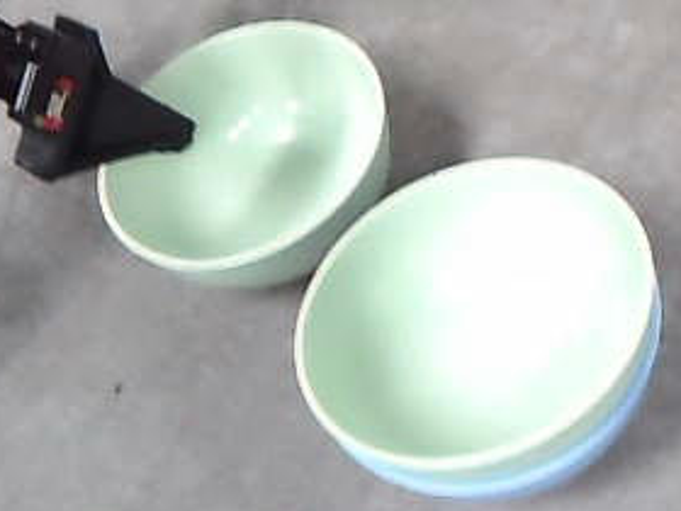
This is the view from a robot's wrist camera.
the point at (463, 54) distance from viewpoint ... 22.0 in
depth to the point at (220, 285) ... 19.5 in
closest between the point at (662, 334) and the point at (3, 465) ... the point at (662, 334)
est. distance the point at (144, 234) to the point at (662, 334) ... 9.1 in
